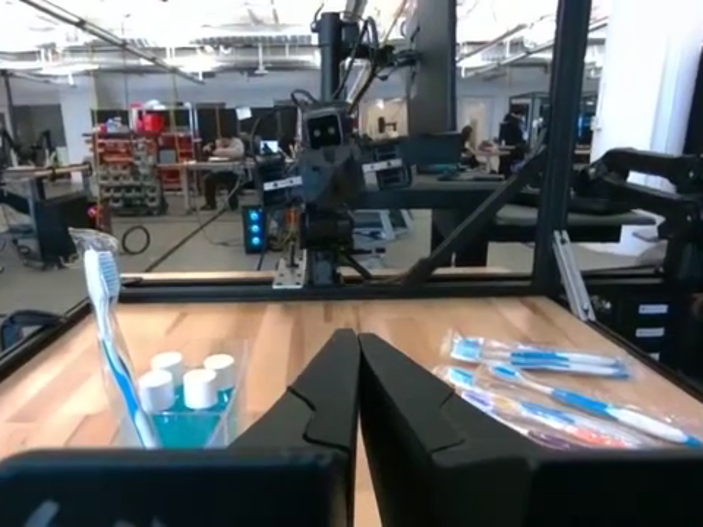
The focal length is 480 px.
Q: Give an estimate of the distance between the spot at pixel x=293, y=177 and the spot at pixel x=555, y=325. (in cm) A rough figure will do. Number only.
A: 42
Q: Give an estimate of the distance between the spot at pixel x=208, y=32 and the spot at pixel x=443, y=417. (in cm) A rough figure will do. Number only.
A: 541
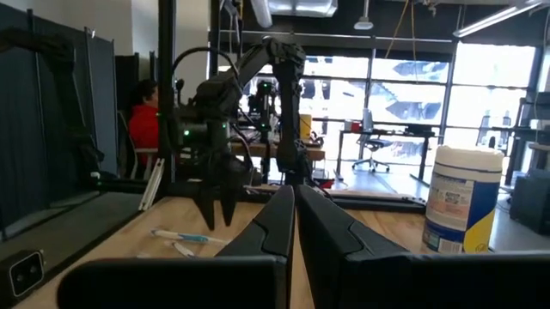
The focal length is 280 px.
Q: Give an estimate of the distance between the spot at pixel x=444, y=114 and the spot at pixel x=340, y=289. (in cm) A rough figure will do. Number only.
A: 492
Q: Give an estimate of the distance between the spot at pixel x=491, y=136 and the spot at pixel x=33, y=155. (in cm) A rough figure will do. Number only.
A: 523
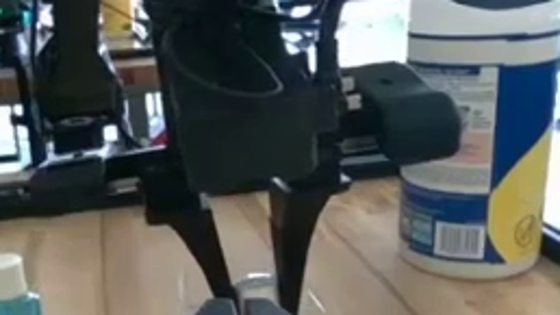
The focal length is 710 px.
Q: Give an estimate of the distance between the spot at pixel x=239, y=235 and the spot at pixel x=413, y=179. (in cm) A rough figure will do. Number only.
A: 17
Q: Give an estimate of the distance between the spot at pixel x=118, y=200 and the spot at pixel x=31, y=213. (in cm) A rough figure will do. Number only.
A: 9
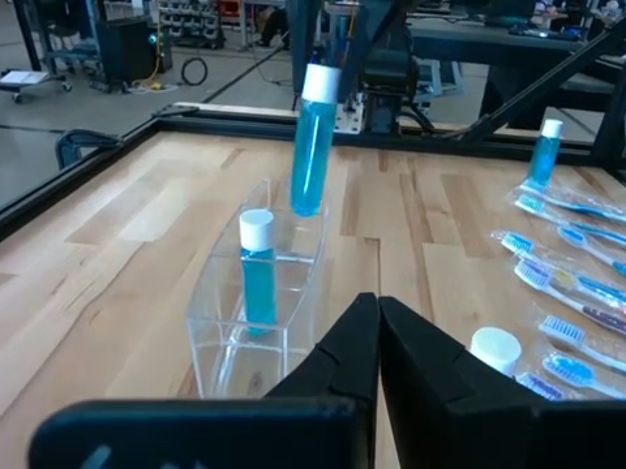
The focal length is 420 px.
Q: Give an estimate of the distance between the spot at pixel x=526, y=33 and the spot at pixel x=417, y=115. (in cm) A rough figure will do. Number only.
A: 55
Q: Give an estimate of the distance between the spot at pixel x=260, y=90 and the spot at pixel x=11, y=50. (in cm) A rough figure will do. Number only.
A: 223
